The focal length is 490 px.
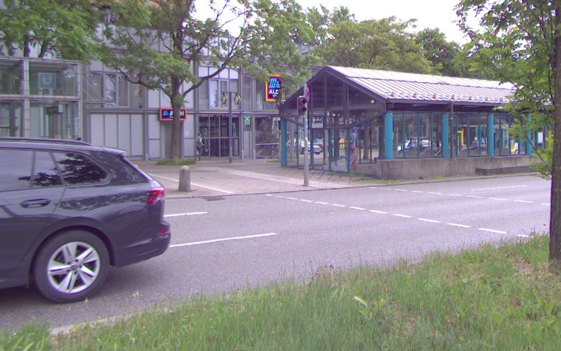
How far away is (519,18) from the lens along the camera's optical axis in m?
4.41

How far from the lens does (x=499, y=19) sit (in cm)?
431

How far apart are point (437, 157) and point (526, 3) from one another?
16.8 m

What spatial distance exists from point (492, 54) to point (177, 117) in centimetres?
2231

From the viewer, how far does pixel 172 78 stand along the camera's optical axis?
25711 mm

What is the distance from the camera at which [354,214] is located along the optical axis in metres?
9.39

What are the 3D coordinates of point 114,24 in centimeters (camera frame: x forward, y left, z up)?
(2813, 974, 850)

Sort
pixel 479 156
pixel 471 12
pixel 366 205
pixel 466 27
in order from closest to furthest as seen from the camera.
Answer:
pixel 471 12
pixel 466 27
pixel 366 205
pixel 479 156

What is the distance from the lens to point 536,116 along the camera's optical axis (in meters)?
4.49

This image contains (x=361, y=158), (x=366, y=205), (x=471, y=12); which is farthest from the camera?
(x=361, y=158)

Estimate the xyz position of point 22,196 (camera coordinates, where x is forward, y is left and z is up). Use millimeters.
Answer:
(4241, 2196, -166)

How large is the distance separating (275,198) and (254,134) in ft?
88.8

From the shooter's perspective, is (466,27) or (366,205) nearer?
(466,27)

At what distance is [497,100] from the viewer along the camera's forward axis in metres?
4.74

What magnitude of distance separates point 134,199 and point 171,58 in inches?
685

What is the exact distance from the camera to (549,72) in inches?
168

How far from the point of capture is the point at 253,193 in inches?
546

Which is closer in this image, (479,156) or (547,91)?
(547,91)

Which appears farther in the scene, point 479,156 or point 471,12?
point 479,156

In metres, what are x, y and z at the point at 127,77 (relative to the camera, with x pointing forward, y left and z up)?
(24.19, 7.65, 4.71)

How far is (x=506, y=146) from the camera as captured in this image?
2383 centimetres

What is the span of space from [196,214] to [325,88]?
15.0 metres

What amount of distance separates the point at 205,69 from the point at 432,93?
16357mm
